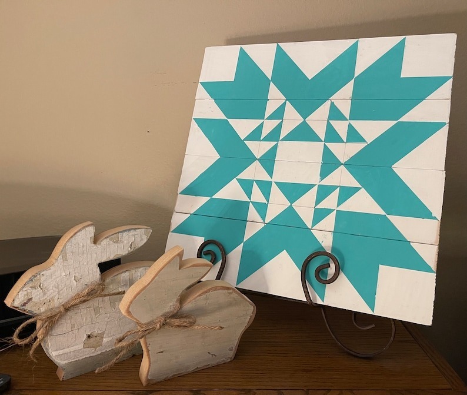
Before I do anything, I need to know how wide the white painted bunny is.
16.3 centimetres
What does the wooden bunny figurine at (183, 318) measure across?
12.8 centimetres
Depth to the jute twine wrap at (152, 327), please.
72.0 centimetres
